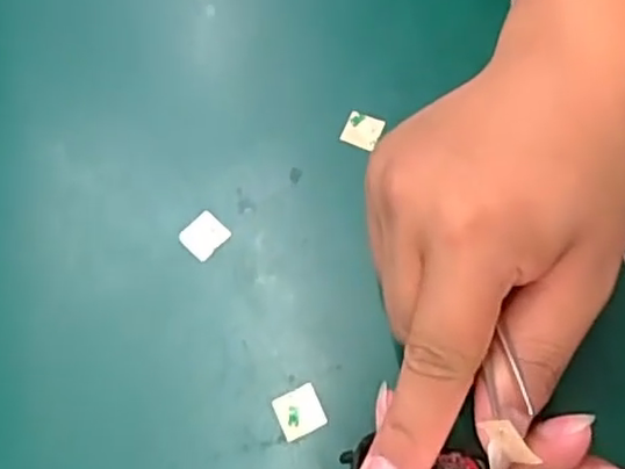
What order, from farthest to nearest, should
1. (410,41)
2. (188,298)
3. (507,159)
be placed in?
(410,41) > (188,298) > (507,159)

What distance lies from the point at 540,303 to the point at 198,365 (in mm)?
129

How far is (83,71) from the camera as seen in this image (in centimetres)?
34.0

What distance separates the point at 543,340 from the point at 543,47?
10.2cm

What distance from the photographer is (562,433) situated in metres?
0.23

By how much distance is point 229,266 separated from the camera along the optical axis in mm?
302

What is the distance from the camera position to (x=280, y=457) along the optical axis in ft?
0.91

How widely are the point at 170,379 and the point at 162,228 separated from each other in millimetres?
60

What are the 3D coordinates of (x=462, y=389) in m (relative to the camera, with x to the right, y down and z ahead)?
(0.044, 0.044, 0.223)

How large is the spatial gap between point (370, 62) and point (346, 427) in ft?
0.51

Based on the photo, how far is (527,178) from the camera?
215mm

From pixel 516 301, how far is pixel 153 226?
0.499ft

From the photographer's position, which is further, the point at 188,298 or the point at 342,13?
the point at 342,13

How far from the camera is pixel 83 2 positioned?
0.35 metres

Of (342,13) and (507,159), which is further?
(342,13)

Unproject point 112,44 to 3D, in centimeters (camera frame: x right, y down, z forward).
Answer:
(-9.2, -8.8, 34.3)

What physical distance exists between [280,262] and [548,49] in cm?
13.2

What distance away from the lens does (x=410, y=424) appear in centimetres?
22.6

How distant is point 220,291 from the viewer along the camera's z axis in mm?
299

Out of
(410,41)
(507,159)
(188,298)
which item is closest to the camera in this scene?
(507,159)

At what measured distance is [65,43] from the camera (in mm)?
345

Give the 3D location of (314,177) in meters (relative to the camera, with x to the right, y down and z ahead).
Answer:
(0.001, -0.025, 0.315)
